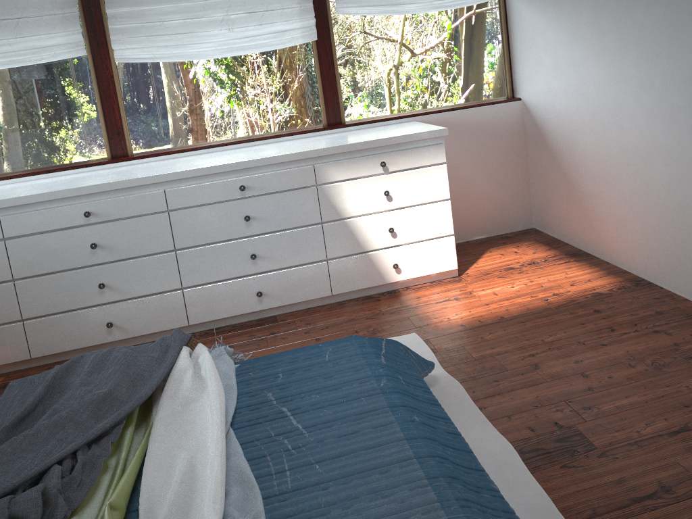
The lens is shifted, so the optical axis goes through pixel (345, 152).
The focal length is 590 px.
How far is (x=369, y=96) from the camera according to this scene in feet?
12.9

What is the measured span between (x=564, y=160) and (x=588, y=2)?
38.6 inches

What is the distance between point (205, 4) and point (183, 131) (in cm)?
79

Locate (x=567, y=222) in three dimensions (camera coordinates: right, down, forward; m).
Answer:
(1.40, 0.44, 3.73)

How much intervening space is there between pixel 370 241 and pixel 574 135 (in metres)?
1.37

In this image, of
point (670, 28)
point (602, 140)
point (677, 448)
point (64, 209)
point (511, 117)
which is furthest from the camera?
point (511, 117)

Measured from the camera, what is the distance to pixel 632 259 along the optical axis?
3.15 meters

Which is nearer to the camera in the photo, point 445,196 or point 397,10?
point 445,196

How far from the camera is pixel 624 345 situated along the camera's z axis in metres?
2.47

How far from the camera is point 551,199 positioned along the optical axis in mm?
3862

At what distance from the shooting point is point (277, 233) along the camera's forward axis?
3.16 m

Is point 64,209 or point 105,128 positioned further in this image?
point 105,128

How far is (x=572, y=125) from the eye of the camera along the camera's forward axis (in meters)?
3.50

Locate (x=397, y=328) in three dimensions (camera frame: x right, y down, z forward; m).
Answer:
(0.25, 0.86, 2.89)

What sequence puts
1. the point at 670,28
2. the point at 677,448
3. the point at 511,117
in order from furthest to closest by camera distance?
the point at 511,117, the point at 670,28, the point at 677,448

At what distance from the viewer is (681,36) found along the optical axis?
8.49 feet

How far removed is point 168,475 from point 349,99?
2705mm

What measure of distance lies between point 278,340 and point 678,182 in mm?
2051

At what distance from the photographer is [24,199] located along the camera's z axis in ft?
9.41

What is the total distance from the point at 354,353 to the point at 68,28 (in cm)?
252

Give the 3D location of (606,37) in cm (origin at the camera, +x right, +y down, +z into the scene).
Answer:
(136, -60, 307)

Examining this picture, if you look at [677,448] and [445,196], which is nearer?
[677,448]

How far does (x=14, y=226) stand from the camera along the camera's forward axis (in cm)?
287
